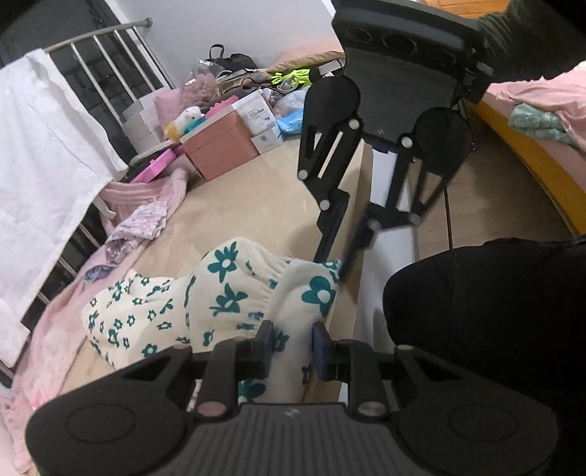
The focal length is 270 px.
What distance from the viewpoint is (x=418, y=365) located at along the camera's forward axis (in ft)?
0.269

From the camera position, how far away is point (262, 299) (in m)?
0.177

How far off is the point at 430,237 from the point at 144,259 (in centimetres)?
105.6

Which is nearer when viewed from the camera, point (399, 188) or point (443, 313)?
point (399, 188)

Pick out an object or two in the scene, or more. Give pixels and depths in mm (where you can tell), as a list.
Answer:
- metal rail [95, 33]
- white cloth [48, 157]
- beige desk [256, 198]: 435 mm
- pink box [220, 143]: 621 mm

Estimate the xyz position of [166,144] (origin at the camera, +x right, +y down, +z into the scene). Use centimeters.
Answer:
(-40.7, -38.8, 74.7)

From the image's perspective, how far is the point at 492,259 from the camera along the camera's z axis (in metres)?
0.275

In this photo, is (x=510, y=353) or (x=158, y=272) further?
(x=158, y=272)

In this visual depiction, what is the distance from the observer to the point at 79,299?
0.542 metres

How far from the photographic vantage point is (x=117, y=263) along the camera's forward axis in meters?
0.597

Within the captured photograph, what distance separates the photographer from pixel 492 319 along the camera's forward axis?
240 millimetres

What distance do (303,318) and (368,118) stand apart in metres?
0.137

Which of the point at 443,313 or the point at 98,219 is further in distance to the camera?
the point at 98,219

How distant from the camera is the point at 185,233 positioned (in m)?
0.497

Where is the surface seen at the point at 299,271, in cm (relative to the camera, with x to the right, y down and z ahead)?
(0.4, 0.4, 17.5)

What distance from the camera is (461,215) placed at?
3.447 ft

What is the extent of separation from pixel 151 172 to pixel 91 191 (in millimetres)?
206

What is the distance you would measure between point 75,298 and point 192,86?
685mm
